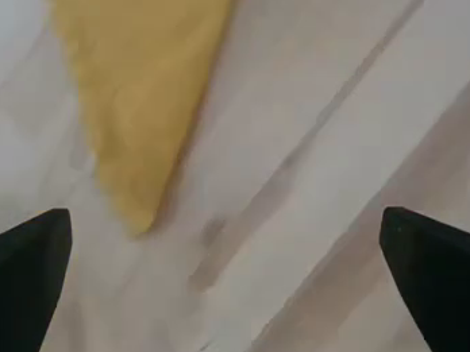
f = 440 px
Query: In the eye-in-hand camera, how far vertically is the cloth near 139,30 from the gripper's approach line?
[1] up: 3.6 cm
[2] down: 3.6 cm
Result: 1
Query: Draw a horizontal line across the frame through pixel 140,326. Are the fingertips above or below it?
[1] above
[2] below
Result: 1
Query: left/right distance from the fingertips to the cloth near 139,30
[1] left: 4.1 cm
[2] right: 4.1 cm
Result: 1
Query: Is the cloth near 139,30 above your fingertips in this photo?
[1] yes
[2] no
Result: 1
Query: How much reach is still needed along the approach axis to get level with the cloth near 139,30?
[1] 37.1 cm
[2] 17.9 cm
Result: 2
